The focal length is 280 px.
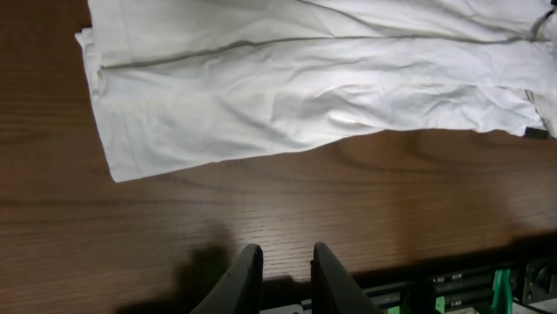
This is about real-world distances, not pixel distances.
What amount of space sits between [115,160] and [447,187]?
0.372 m

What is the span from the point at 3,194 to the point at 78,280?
0.108m

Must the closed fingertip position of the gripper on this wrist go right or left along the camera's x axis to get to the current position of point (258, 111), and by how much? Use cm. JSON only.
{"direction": "left", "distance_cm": 2.2}

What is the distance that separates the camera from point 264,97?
0.917 feet

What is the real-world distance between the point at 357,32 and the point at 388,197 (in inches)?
7.37

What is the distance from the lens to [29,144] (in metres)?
0.254

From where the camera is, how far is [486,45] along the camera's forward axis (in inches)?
11.54

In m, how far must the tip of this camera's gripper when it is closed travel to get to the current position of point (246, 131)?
0.199

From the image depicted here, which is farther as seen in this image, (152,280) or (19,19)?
(152,280)

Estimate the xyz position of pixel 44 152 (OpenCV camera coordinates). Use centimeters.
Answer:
(-21.8, -0.5, 25.8)

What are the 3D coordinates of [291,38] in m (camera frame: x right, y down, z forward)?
(0.010, -0.111, 0.264)

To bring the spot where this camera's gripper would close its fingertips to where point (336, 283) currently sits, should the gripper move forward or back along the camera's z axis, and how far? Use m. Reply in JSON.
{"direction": "back", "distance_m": 0.028}

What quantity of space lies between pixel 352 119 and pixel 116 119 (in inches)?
8.94

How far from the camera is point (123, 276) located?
0.961ft

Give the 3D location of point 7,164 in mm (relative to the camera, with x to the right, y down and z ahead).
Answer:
(-248, 6, 254)

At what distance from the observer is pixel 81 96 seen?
25.5 centimetres

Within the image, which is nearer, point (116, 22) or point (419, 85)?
point (116, 22)

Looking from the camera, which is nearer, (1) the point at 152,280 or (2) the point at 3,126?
(2) the point at 3,126

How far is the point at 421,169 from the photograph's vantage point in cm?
33.7

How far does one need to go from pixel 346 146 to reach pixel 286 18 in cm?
14.4

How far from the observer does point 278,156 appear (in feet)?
0.987

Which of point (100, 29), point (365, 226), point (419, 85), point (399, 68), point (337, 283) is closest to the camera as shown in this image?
point (337, 283)

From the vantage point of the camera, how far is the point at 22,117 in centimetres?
24.9

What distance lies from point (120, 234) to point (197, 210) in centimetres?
7.9

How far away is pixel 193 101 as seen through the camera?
10.54 inches

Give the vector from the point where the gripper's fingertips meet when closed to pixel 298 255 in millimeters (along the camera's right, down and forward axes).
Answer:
(22, 80, 232)

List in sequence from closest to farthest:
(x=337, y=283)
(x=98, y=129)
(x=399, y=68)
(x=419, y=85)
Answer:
1. (x=337, y=283)
2. (x=98, y=129)
3. (x=399, y=68)
4. (x=419, y=85)
